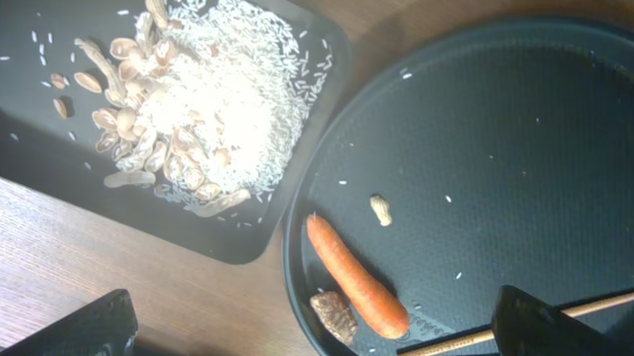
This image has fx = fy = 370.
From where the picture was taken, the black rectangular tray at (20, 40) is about 26.4 cm away.
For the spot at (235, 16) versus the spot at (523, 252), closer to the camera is the spot at (235, 16).
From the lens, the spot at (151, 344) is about 34.9 cm away.
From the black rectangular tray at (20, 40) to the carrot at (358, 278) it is 31.0 cm.
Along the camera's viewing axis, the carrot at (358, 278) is 30.7 cm out.
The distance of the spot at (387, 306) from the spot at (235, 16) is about 25.7 cm.
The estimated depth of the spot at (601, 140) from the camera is 29.4 cm.
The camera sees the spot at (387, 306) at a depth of 31.3 cm.
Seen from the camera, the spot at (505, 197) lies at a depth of 30.7 cm.
